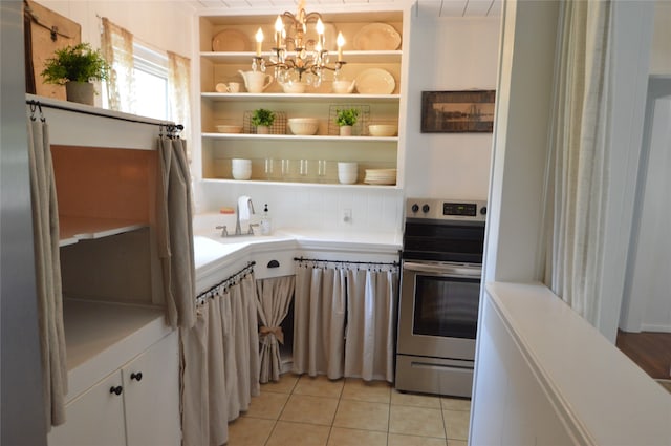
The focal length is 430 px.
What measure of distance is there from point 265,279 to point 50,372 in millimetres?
1858

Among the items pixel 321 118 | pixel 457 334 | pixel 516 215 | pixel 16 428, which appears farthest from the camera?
pixel 321 118

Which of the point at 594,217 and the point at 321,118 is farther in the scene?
the point at 321,118

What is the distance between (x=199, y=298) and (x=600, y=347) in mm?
1669

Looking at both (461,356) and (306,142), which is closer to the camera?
(461,356)

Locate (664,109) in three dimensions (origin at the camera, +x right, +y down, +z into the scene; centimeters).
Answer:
(113, -39, 149)

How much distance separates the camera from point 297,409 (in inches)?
104

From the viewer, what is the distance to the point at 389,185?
314 cm

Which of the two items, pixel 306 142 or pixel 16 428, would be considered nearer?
pixel 16 428

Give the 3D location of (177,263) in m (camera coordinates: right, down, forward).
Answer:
(-0.59, 0.15, 1.63)

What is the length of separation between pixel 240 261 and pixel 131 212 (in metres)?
0.94

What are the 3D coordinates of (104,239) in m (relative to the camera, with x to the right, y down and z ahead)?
(-0.94, 0.07, 1.77)

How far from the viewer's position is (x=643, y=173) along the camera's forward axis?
1.52 metres

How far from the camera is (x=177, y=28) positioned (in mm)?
3018

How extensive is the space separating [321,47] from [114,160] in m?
1.06

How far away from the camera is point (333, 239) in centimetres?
300

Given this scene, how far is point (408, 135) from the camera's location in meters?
3.25

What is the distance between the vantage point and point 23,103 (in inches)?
20.7

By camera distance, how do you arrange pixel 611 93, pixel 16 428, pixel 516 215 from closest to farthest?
pixel 16 428 → pixel 611 93 → pixel 516 215

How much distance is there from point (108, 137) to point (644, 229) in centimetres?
186

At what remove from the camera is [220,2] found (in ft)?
9.93

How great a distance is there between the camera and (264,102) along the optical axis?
11.3ft

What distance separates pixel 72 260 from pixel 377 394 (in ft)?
6.56
